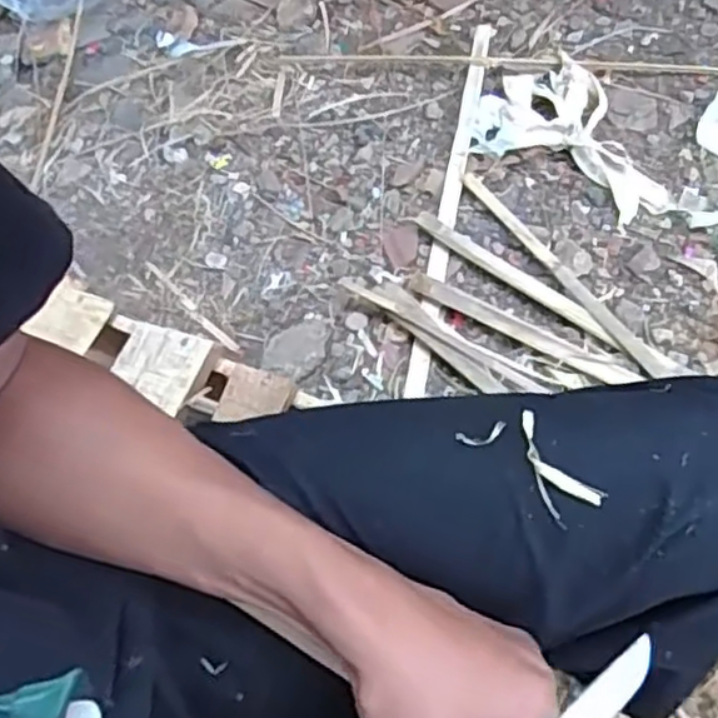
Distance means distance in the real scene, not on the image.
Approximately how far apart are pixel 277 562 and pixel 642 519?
16.2 cm

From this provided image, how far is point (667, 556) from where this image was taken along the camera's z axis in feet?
1.18

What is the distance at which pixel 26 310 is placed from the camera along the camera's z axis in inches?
13.91

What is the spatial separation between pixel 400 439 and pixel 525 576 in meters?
0.09

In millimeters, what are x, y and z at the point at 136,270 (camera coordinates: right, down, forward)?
(-288, -124, 1110)

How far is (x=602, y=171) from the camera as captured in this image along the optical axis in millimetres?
1031

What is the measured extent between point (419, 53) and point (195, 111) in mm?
350

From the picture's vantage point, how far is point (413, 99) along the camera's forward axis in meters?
1.17

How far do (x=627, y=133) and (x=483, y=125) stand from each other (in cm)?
20.9

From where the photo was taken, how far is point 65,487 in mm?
397

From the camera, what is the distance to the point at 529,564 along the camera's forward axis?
0.39 meters

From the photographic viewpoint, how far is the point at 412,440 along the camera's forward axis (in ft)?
1.35

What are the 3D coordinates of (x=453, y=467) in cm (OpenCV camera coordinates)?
(4.7, 5.0, 39.5)

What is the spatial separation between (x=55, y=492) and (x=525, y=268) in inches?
28.17

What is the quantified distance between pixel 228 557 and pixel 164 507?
3.6 centimetres

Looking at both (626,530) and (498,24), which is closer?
(626,530)

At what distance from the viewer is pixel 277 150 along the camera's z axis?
1.15 m

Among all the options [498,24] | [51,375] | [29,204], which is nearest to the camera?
[29,204]

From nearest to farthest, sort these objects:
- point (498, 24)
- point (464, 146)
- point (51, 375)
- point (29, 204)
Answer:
point (29, 204) → point (51, 375) → point (464, 146) → point (498, 24)

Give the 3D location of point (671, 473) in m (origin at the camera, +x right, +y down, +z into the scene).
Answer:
(0.142, 0.051, 0.361)

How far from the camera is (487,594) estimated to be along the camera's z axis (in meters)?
0.40

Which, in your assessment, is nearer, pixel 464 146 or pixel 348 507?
pixel 348 507
